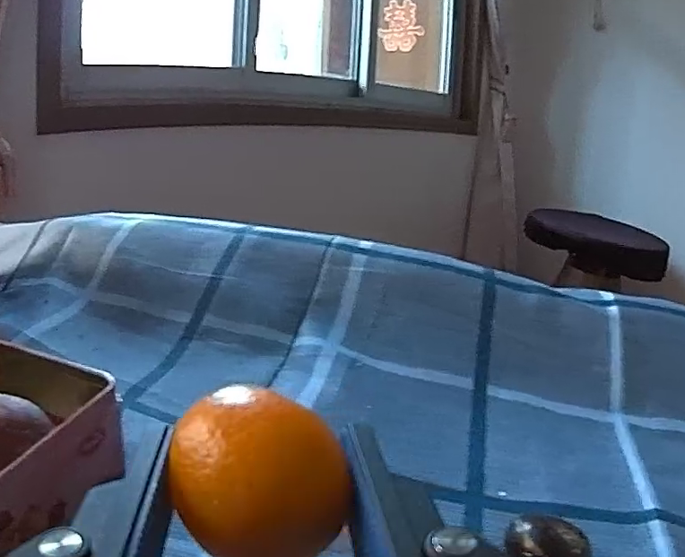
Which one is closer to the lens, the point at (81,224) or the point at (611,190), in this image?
The point at (81,224).

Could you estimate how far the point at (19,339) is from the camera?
1.1 ft.

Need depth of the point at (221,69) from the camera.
4.7 ft.

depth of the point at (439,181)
7.5 ft.

